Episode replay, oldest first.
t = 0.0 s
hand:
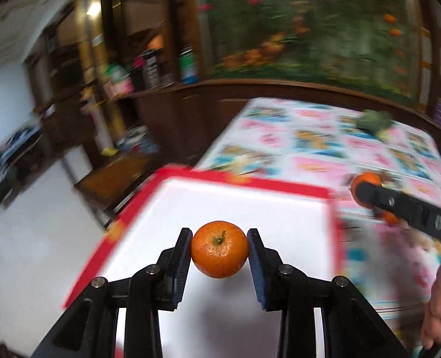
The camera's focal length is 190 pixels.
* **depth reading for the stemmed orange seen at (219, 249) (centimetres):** 9.7
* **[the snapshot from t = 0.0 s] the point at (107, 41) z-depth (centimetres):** 130.3
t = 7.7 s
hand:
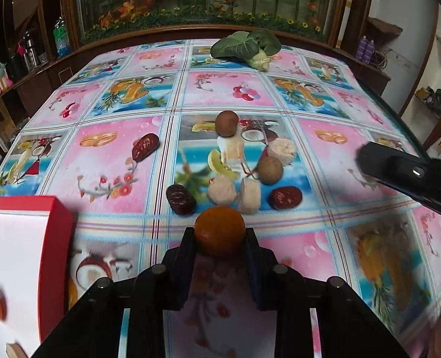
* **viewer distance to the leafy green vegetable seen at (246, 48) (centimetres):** 30.4
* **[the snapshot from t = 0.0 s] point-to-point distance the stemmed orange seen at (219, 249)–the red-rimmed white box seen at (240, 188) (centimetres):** 18.7
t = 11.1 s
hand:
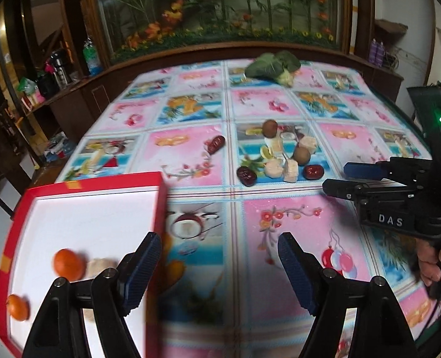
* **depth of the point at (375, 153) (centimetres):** 23.9
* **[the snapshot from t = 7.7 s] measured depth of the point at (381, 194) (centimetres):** 16.3
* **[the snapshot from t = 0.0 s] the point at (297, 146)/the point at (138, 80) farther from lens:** point at (138, 80)
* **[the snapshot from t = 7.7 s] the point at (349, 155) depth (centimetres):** 19.5
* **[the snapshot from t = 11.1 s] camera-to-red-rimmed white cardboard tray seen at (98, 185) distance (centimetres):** 20.2
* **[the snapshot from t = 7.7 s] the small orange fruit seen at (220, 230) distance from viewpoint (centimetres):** 10.5
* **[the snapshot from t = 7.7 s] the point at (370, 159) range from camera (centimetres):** 8.0
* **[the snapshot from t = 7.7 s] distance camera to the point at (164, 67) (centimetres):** 32.3
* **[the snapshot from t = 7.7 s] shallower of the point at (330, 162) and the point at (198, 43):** point at (330, 162)
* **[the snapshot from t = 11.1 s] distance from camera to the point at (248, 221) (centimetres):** 18.6
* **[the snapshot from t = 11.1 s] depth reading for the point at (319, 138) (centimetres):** 26.6
